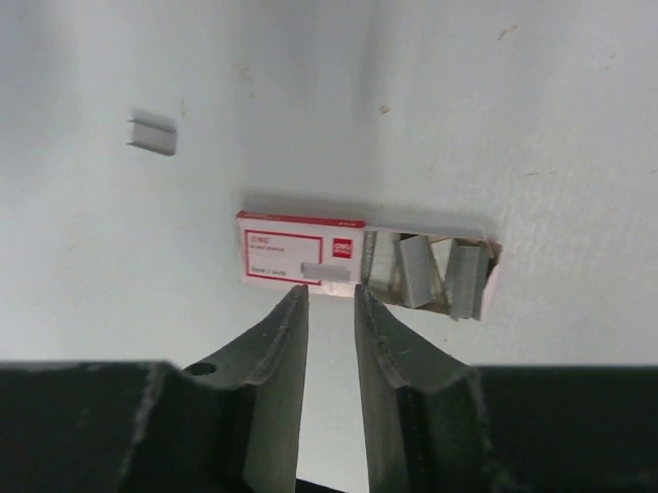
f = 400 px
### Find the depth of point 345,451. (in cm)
Roughly 25.6 cm

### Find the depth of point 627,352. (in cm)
Roughly 19.9 cm

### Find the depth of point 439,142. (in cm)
Roughly 18.7 cm

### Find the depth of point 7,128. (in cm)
Roughly 23.6 cm

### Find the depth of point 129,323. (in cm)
Roughly 26.2 cm

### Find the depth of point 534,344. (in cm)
Roughly 20.8 cm

